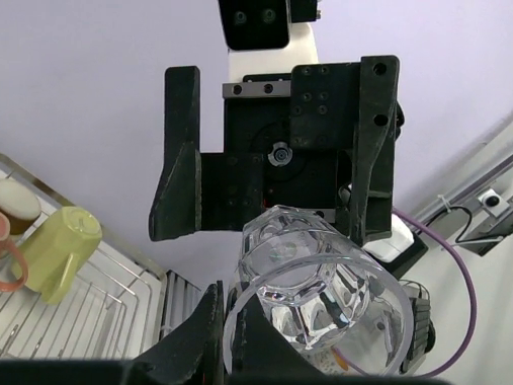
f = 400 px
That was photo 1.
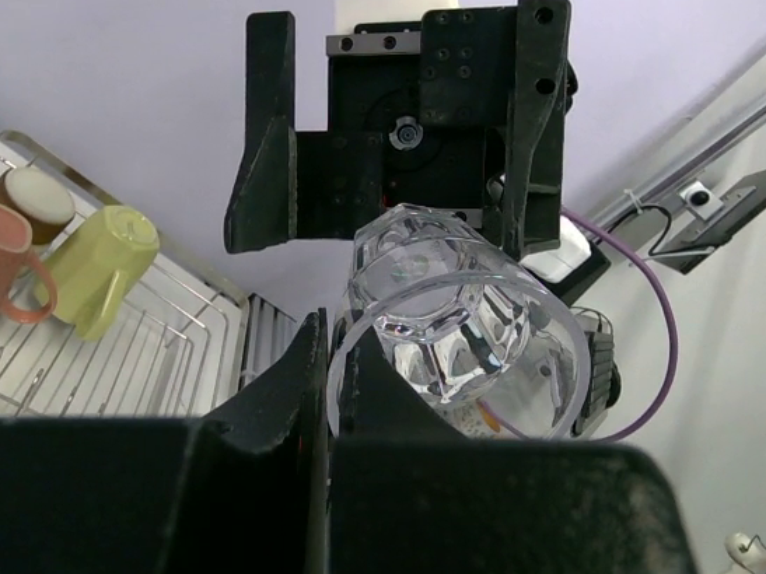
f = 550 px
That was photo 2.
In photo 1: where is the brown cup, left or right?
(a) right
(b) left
(b) left
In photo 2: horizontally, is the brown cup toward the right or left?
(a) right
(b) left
(b) left
